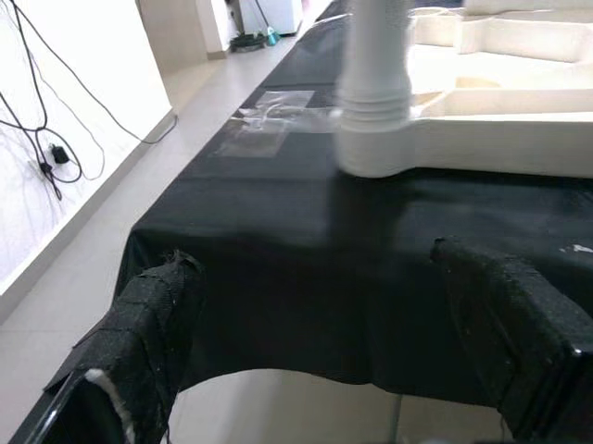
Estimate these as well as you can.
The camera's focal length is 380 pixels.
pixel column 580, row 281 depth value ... 19 centimeters
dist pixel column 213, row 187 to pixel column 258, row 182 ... 3 centimeters
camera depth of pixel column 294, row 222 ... 24 centimeters
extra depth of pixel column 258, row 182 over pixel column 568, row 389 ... 23 centimeters
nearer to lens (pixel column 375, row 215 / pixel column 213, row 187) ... pixel column 375, row 215
